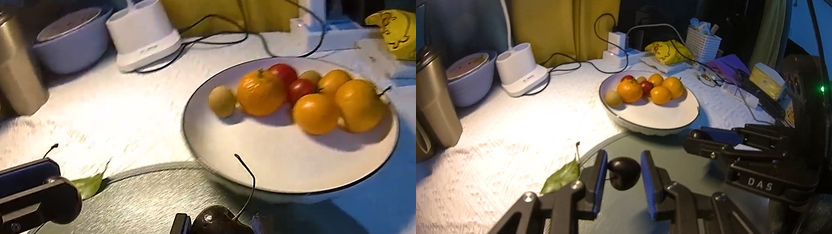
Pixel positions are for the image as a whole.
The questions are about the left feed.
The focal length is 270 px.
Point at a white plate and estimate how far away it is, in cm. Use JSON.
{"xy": [268, 166], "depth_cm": 20.2}
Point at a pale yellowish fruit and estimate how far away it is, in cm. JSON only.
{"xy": [222, 101], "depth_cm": 23.5}
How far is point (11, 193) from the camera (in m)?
0.122
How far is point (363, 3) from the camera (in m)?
0.290
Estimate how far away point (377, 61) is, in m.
0.275
